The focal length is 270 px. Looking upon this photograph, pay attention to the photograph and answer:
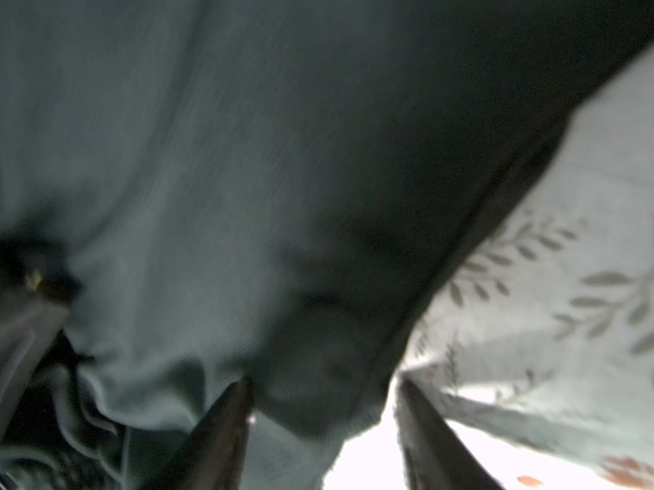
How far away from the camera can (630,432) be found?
7.5cm

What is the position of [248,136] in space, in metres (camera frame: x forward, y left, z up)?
(0.065, 0.019, 0.024)

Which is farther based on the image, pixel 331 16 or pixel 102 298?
pixel 102 298

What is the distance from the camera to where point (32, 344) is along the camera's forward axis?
10.8 centimetres

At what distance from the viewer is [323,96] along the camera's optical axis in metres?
0.06

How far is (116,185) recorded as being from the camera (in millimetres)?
84

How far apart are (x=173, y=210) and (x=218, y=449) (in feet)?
0.20

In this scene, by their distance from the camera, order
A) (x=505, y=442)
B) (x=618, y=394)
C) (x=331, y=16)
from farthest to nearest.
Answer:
(x=505, y=442) → (x=618, y=394) → (x=331, y=16)

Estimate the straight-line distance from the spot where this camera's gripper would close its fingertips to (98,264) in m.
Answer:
0.10

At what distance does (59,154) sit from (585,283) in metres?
0.15

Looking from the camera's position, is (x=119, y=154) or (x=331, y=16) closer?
(x=331, y=16)

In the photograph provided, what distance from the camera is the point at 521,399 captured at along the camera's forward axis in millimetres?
84

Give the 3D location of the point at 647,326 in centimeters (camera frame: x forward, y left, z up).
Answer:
(6.3, -7.3, -1.7)

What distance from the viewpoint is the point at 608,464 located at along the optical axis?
0.08m

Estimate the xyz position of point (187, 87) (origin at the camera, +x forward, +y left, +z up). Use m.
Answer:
(0.064, 0.033, 0.034)

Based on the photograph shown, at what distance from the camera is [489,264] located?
7.0cm

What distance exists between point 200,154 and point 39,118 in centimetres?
5.7

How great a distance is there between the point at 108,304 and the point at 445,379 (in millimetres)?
132

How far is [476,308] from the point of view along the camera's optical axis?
7.8 cm

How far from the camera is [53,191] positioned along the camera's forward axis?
9.3cm

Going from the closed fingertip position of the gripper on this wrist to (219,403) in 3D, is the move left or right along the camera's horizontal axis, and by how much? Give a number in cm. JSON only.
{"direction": "left", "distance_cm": 3.1}

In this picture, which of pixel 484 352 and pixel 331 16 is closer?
pixel 331 16

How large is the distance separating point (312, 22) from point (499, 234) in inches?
2.31

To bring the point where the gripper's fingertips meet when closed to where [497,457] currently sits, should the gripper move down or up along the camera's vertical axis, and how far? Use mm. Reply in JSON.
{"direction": "down", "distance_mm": 20}

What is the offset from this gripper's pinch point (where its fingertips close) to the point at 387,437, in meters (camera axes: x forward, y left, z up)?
(0.006, -0.022, -0.017)

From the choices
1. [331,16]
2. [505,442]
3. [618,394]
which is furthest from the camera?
[505,442]
